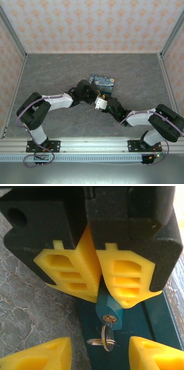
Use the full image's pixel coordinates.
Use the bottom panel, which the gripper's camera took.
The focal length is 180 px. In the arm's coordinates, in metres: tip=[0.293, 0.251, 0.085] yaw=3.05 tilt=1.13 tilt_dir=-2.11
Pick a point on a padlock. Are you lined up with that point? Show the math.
Padlock: pixel (107, 306)
Spot straight below the gripper: (38, 355)
Offset right in the image ~ -0.007 m, ignoring height (the point only appears right of the landing spot because of the viewpoint)
Offset up in the image ~ 0.016 m
Image right, in the arm's axes = (cos(yaw), sin(yaw)) = (cos(3.05), sin(3.05)) = (-0.996, 0.091)
Image up, in the arm's axes = (-sin(yaw), cos(yaw)) = (-0.091, -0.996)
Move = offset right * image right + offset up * image up = -0.007 * (-0.996, 0.091) + 0.016 * (-0.091, -0.996) = (0.006, -0.017) m
Goal = tip + move = (0.293, 0.251) + (0.006, -0.017) = (0.299, 0.234) m
Length of the move = sqrt(0.006**2 + (-0.017)**2) = 0.018 m
Lined up (within 0.02 m)? 0.018 < 0.02, so yes
